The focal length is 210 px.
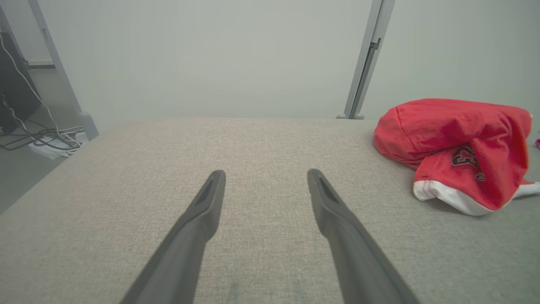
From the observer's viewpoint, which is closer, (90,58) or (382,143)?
(382,143)

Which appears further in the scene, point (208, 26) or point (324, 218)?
point (208, 26)

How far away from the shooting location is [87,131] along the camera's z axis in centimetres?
76.7

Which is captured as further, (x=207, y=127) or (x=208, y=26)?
(x=208, y=26)

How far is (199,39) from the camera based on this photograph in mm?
620

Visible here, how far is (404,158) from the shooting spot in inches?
10.99

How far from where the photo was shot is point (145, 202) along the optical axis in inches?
8.66

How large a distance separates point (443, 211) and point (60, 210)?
41.8 cm

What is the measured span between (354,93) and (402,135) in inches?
21.85

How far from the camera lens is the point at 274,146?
321 mm

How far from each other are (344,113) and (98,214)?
79.8 centimetres

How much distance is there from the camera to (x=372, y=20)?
24.41 inches

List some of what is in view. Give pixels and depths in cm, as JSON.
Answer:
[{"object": "garment", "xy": [455, 148], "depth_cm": 24.2}]

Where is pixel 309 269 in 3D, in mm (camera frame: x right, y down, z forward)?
(33, 89, 170)

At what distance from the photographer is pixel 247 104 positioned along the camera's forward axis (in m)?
0.750

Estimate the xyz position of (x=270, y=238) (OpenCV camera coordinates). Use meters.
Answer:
(0.001, 0.070, 0.189)

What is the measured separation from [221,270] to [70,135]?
1306 mm

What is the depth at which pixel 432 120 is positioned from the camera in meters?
0.240
